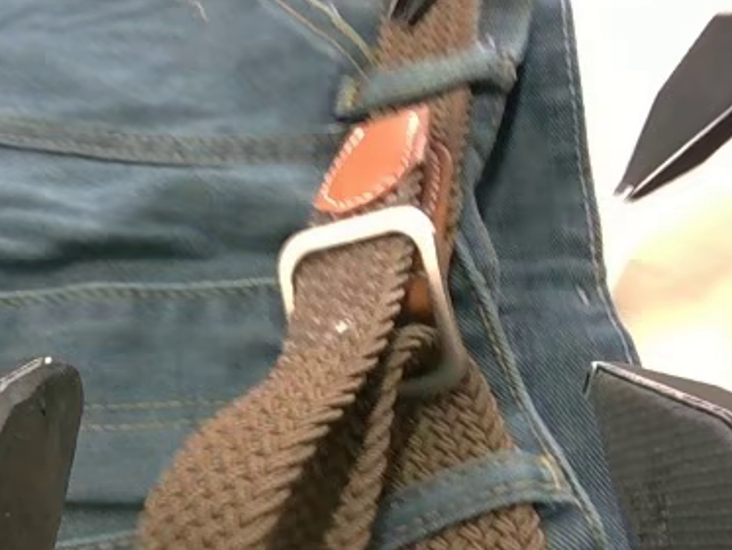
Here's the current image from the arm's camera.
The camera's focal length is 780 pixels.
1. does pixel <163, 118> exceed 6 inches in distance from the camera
yes
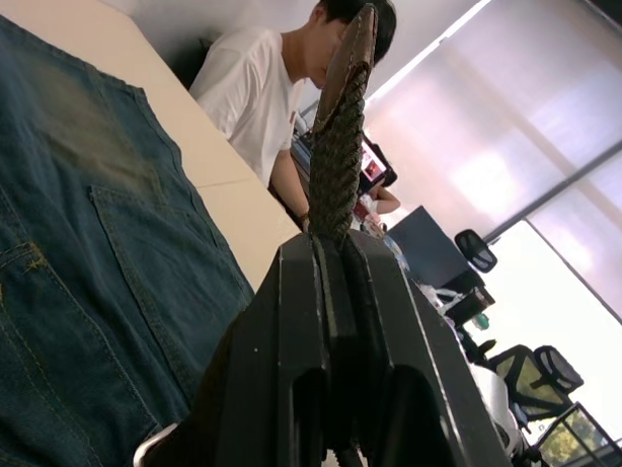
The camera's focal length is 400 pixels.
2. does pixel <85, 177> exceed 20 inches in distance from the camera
no
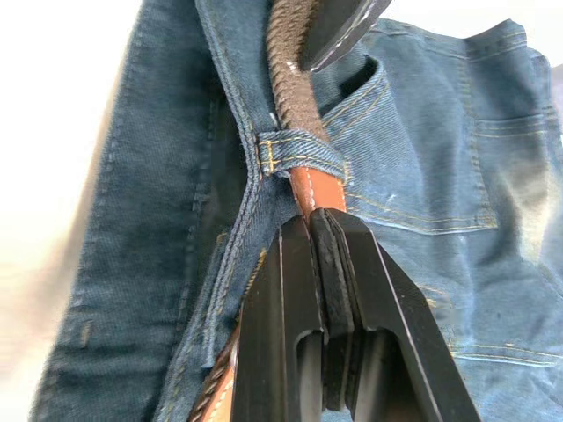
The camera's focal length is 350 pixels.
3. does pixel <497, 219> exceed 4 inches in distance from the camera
yes
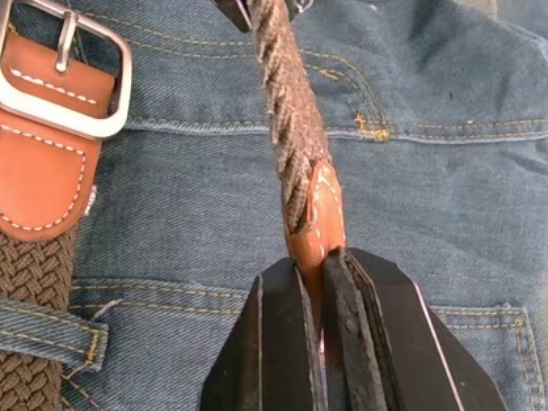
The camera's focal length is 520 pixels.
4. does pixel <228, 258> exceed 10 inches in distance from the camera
no
